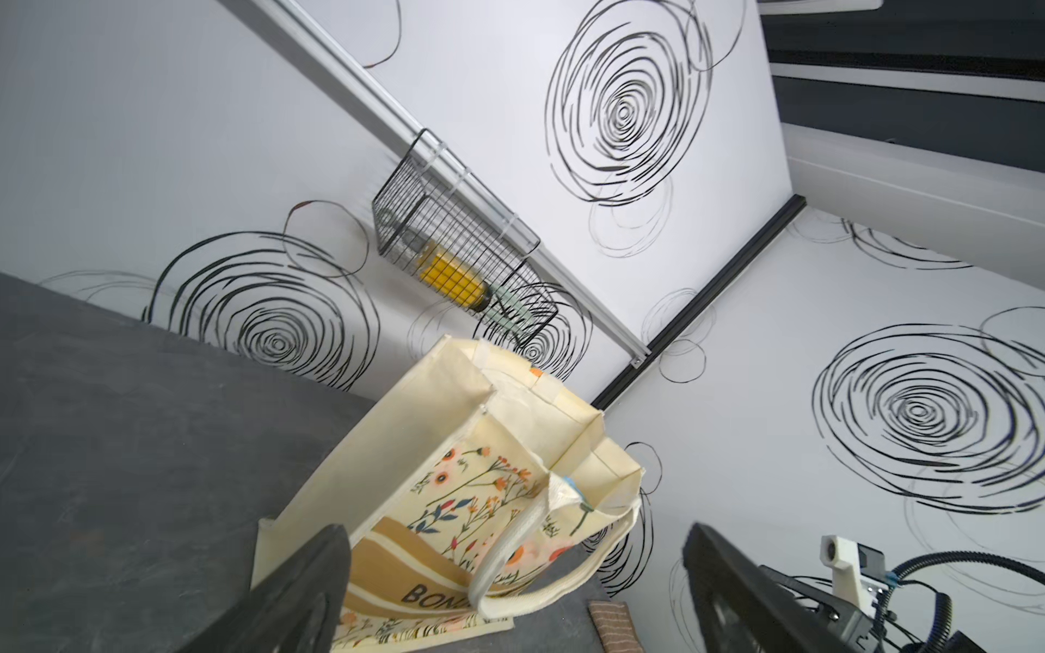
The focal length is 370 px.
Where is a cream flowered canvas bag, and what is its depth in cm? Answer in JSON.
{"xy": [477, 472], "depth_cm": 30.1}
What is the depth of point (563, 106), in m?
0.586
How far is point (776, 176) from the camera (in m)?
0.848
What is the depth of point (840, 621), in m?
0.340
